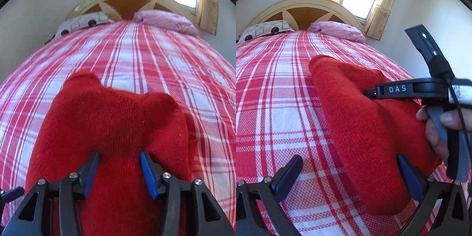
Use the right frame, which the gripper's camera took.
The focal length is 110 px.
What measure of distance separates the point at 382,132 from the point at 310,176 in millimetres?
93

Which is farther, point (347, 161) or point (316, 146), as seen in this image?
point (316, 146)

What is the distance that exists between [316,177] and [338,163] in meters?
0.032

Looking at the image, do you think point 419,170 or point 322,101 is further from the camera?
point 322,101

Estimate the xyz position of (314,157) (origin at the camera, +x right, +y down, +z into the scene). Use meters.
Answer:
(-0.046, 0.046, 0.119)

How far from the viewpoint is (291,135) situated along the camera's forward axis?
127mm

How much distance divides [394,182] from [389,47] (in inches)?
87.01

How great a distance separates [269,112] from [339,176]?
136mm

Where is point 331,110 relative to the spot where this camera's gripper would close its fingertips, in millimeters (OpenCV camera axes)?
(-20, -52, 4)

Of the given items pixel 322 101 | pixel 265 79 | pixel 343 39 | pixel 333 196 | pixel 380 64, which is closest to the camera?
pixel 333 196

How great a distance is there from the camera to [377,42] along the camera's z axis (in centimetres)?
155.9

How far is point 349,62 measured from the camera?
15.17 inches

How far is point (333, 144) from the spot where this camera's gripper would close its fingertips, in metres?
0.024

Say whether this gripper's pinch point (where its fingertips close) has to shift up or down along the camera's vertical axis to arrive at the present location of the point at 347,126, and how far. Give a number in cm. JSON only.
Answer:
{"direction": "up", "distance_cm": 3.3}

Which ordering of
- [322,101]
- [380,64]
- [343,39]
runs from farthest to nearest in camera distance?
[343,39] → [380,64] → [322,101]

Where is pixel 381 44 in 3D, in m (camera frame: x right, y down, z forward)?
(0.510, -1.308, 1.618)

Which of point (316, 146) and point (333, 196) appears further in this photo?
point (316, 146)

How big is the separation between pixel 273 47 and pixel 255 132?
477 millimetres

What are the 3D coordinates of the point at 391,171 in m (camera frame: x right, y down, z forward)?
(0.035, 0.049, 0.091)

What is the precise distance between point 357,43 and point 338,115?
117.1 cm

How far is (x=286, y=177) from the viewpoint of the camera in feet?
0.226

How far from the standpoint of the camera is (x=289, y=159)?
105mm

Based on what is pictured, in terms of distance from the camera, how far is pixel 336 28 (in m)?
0.836

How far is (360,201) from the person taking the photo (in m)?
0.100

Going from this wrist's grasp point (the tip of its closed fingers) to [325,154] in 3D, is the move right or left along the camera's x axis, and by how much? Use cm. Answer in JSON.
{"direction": "left", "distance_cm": 2.7}

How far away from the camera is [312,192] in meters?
0.091

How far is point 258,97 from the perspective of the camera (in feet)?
0.456
